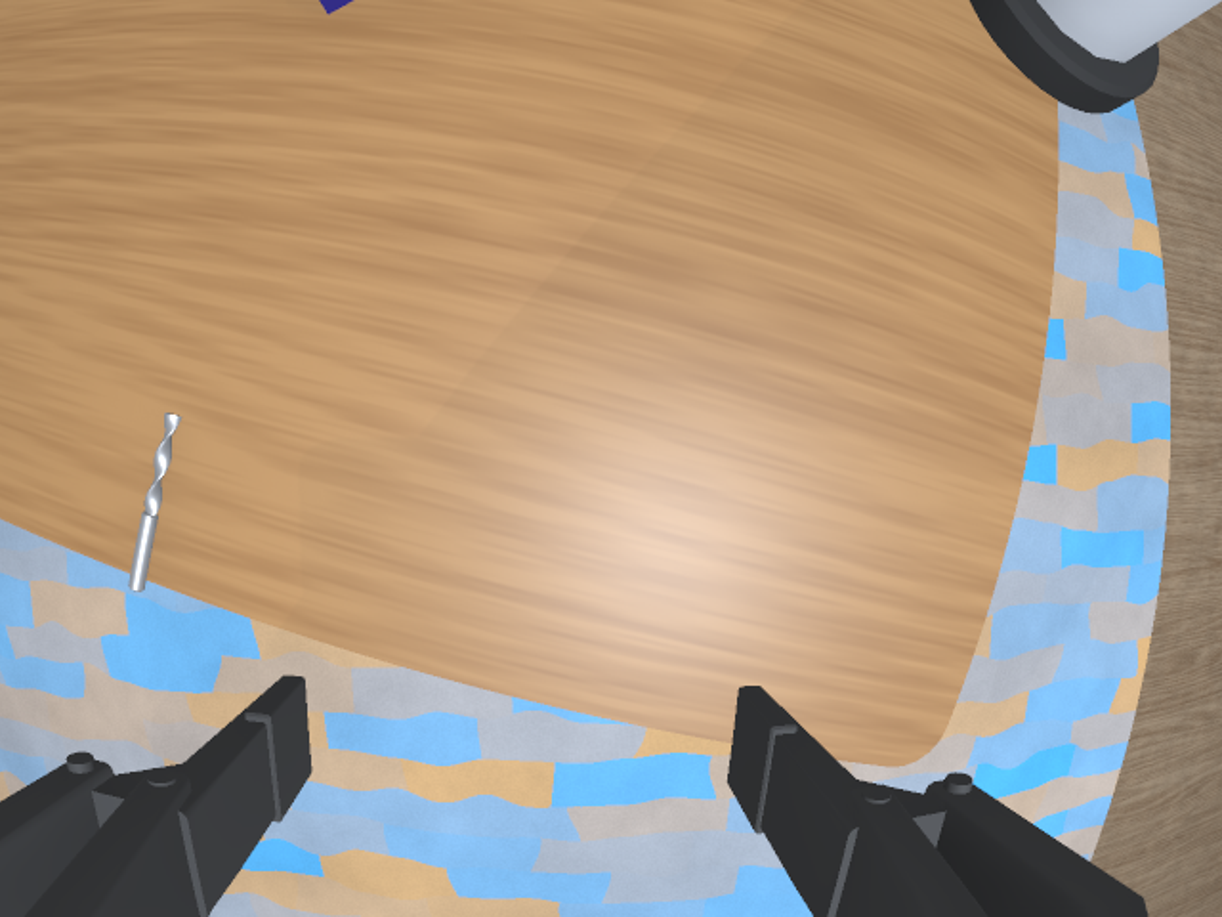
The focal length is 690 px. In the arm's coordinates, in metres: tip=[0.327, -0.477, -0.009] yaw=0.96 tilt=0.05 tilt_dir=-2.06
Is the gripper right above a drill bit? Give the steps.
Drill bit: at (151, 507)
Spot straight below the gripper: (531, 654)
Gap right in the picture ≈ -0.117 m
Gap up in the picture ≈ 0.039 m
Picture right, in the arm's axes = (cos(yaw), sin(yaw)) = (cos(0.96), sin(0.96)) = (0.574, 0.819)
Picture up, in the arm's axes = (-sin(yaw), cos(yaw)) = (-0.819, 0.574)
Move = gap right · picture right + gap up · picture up = -0.117 · (0.574, 0.819) + 0.039 · (-0.819, 0.574) = (-0.099, -0.073) m
Goal = tip + move = (0.327, -0.477) + (-0.099, -0.073) = (0.228, -0.550) m
Length of the move = √((-0.099)² + (-0.073)²) = 0.123 m
Lined up (within 0.02 m)? 0.123 ≥ 0.02, so no
